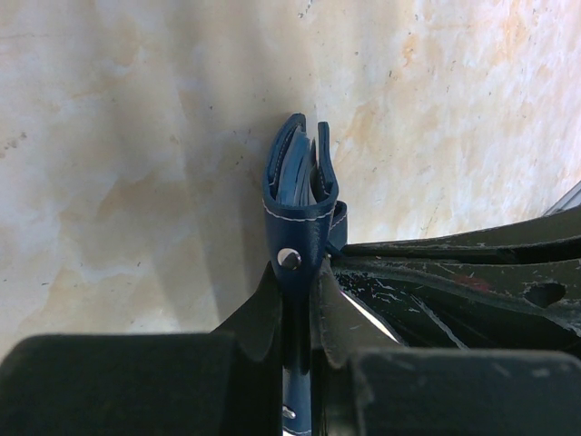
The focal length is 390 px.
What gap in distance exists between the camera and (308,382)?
13.2 centimetres

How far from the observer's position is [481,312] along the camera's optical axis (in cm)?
11.8

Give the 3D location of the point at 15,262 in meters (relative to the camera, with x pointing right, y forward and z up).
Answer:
(-0.076, 0.110, -0.013)

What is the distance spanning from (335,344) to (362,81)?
141 mm

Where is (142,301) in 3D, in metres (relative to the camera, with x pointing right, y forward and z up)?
(-0.052, 0.140, -0.029)

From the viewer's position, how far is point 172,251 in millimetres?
142

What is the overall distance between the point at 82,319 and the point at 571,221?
6.06 inches

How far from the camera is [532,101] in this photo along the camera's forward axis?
33.1 cm

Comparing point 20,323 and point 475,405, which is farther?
point 20,323

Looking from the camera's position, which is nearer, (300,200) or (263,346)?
(263,346)

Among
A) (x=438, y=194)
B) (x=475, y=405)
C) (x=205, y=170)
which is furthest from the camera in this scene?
(x=438, y=194)

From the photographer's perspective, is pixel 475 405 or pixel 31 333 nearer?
pixel 475 405

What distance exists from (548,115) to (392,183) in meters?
0.254

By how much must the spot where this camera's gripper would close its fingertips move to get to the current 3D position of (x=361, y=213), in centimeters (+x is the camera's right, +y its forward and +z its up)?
(3.5, 6.4, 2.2)

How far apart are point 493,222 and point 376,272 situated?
0.268 m

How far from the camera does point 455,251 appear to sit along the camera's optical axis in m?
0.129

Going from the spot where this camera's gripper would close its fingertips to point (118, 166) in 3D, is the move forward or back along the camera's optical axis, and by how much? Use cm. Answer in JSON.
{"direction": "back", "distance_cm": 2.8}

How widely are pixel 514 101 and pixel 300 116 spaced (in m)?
0.236

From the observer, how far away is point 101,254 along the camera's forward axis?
0.411ft

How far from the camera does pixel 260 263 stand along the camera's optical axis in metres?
0.173

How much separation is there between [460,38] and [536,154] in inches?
8.46

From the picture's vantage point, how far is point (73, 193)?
0.114 metres

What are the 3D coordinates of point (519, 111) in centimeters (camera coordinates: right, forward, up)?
(19.1, 31.9, 8.9)

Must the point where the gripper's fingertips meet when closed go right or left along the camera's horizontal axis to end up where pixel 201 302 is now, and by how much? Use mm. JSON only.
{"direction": "left", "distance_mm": 40}

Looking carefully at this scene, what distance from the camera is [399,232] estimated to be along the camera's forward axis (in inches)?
9.69

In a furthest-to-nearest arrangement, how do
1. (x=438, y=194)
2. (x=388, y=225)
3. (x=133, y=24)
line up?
1. (x=438, y=194)
2. (x=388, y=225)
3. (x=133, y=24)

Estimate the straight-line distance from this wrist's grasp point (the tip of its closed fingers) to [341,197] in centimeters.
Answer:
6.1
